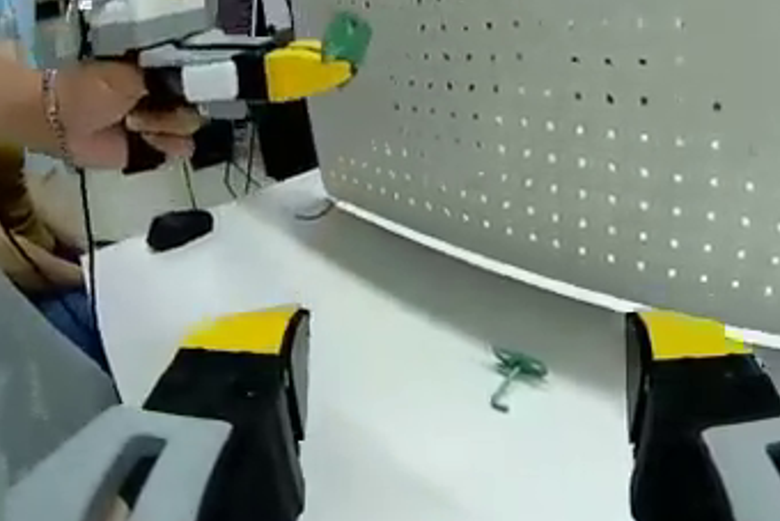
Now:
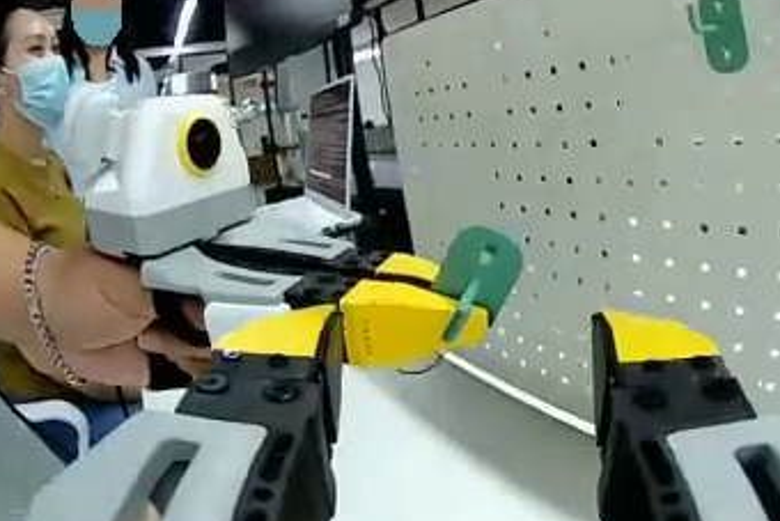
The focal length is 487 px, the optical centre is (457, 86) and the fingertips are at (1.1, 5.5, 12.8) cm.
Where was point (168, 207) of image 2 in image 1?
[156, 16]
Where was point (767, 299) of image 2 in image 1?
[633, 158]
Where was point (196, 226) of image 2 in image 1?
[172, 30]
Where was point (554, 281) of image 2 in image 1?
[436, 140]
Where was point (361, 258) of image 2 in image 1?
[276, 42]
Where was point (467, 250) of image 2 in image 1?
[339, 26]
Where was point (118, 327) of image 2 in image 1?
[115, 107]
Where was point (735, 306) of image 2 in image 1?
[607, 163]
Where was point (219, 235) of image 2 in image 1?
[185, 38]
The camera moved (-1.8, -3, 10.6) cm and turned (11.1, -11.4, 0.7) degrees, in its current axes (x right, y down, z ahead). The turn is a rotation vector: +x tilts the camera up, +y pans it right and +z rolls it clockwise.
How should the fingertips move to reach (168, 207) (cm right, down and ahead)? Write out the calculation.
In image 1: (156, 16)
Lens distortion: too large to triangulate
Depth by eye ≈ 16.4 cm
Right of the camera ≈ -11.5 cm
Down from the camera ≈ 4.8 cm
From the fingertips = (right, down, depth) - fingertips = (-11.5, 4.8, 16.4) - (1.1, 5.5, 12.8) = (-12.6, -0.7, 3.6) cm
Would the fingertips close on that exact spot? no
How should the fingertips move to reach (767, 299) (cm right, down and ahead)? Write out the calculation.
In image 1: (633, 158)
Lens distortion: too large to triangulate
Depth by eye ≈ 21.3 cm
Right of the camera ≈ 17.4 cm
Down from the camera ≈ 12.0 cm
From the fingertips = (right, down, depth) - fingertips = (17.4, 12.0, 21.3) - (1.1, 5.5, 12.8) = (16.3, 6.5, 8.5) cm
Would the fingertips close on that exact spot? no
